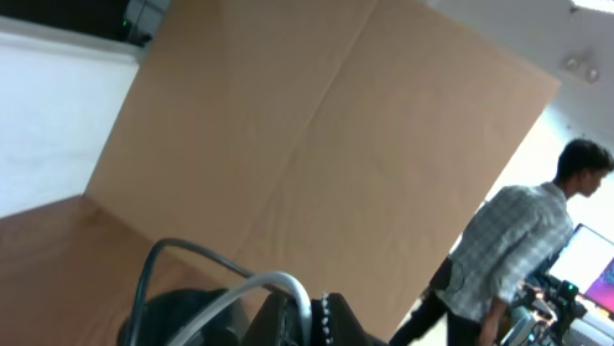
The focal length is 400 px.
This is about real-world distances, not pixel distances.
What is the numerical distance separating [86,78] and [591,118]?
2846 mm

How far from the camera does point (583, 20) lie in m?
2.445

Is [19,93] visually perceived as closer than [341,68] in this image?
Yes

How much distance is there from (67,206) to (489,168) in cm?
94.9

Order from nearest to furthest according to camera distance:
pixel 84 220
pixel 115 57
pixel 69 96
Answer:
1. pixel 69 96
2. pixel 115 57
3. pixel 84 220

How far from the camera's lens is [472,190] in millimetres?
862

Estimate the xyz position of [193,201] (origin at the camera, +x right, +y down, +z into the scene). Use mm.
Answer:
(-269, 68, 959)

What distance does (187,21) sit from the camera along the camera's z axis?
0.891 meters

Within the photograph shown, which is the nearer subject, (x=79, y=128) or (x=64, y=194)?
(x=79, y=128)

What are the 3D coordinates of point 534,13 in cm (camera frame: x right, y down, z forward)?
(142.2, -99.9, 249.1)

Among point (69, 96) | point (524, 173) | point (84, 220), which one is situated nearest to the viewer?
point (69, 96)

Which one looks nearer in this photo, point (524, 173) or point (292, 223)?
point (292, 223)

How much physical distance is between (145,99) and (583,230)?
2650mm

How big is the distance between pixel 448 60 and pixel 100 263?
2.710 feet

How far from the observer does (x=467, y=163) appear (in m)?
0.853

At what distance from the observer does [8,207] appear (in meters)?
0.787

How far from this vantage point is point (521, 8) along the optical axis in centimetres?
250.1

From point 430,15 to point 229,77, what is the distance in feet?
1.452

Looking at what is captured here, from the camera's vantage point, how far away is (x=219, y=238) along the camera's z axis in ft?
3.164

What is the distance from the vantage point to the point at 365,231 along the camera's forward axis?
0.909 metres

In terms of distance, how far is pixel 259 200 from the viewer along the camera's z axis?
93.2 centimetres

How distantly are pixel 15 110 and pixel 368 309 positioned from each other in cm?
80.9

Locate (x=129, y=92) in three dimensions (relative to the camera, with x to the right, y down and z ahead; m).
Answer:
(-0.415, -0.188, 0.938)
